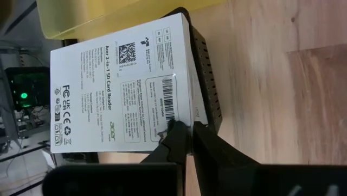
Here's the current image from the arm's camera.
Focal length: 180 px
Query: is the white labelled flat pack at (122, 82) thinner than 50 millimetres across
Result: no
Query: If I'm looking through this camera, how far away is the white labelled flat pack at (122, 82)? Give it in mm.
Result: 120 millimetres
